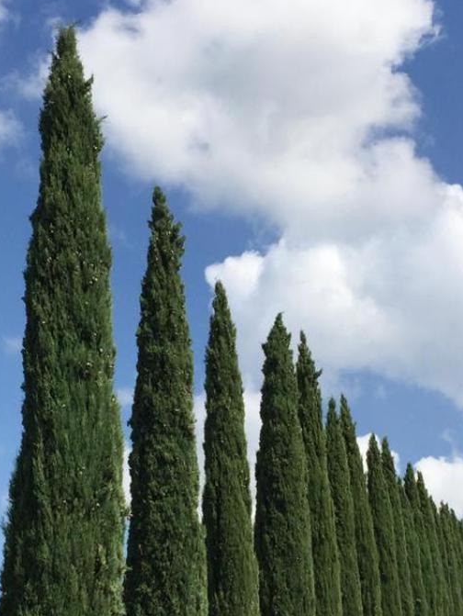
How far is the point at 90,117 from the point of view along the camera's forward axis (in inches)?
464

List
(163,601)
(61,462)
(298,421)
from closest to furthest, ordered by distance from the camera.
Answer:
(61,462) → (163,601) → (298,421)

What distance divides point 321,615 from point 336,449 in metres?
7.50

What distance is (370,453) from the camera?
36.4 m

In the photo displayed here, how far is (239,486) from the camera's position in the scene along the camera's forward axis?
18.3 metres

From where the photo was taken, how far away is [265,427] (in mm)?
22133

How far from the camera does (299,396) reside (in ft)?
88.2

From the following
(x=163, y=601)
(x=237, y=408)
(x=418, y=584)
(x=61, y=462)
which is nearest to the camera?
(x=61, y=462)

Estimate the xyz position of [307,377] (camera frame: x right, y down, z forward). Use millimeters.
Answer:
(2338, 2198, 27551)

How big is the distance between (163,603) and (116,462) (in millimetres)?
3303

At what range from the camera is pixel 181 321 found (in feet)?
48.5

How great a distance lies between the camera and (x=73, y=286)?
10889 millimetres

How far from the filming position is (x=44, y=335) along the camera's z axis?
1059cm

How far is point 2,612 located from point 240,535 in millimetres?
8295

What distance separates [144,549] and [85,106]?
6.40 metres

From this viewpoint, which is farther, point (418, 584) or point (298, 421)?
point (418, 584)

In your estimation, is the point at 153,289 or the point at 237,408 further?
the point at 237,408

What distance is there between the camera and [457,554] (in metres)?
51.9

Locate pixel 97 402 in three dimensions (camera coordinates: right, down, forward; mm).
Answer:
(-1599, 1142, 10580)

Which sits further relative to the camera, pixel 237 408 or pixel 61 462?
pixel 237 408

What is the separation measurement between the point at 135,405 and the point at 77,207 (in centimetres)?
419

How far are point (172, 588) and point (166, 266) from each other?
17.5 ft

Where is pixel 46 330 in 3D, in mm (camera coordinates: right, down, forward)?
(-2210, 289, 10629)
